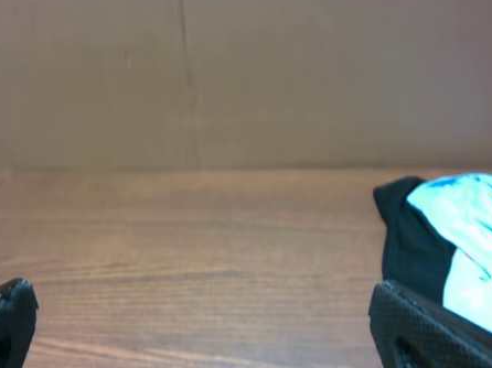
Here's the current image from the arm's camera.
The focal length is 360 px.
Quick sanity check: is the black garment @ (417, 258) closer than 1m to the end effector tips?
yep
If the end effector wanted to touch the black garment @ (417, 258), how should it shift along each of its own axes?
right: 0.266m / down: 0.215m / forward: 0.285m
